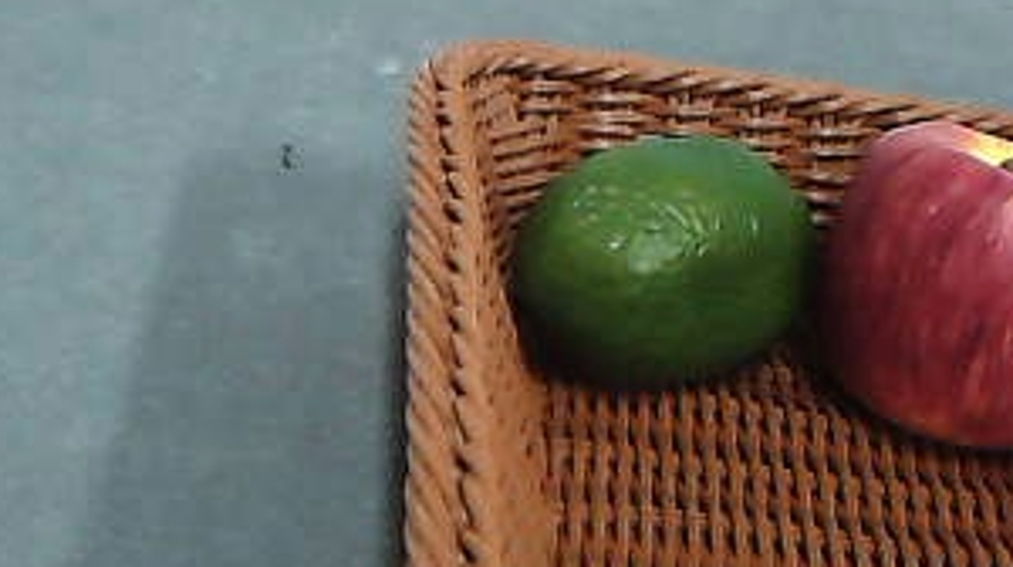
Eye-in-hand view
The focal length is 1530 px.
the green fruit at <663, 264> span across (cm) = 7
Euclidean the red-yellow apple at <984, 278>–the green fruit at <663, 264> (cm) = 7
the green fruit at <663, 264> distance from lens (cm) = 34
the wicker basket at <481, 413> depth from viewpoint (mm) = 256
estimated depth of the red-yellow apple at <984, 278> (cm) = 33
